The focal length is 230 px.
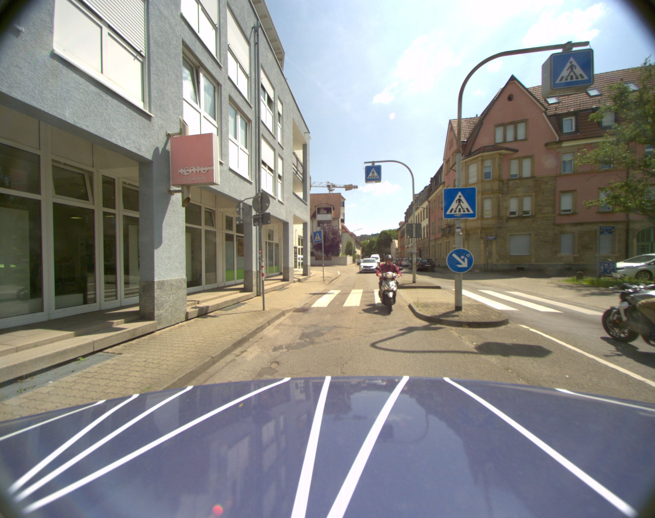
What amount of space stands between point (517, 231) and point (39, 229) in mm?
27390

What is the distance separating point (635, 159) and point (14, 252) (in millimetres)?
22752

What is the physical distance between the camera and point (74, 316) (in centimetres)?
457

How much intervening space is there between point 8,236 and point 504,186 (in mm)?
27514

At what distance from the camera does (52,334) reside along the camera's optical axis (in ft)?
12.7

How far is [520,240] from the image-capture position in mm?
20395

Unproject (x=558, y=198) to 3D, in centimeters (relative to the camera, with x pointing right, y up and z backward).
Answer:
(1943, 528, -1943)

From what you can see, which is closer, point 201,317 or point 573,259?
point 201,317

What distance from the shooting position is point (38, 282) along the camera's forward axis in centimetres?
409

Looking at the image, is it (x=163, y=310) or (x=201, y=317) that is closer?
(x=163, y=310)

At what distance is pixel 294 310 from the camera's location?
7466 millimetres

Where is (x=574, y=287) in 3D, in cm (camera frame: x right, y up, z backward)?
(971, -104, -910)

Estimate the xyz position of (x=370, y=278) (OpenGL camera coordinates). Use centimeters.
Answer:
(262, -104, -1439)

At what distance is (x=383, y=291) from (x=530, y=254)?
20719 mm

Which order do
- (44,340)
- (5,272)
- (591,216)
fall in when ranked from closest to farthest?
(44,340) → (5,272) → (591,216)

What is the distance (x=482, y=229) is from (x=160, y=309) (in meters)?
24.2

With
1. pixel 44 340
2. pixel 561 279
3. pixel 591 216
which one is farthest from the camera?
pixel 591 216

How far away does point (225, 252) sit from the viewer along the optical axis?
370 inches

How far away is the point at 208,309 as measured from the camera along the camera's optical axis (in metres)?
6.17

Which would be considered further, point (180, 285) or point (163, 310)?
point (180, 285)

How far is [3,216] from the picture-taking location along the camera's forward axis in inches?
158

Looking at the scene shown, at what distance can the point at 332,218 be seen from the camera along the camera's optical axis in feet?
155

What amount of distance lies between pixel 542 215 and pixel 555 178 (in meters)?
3.20
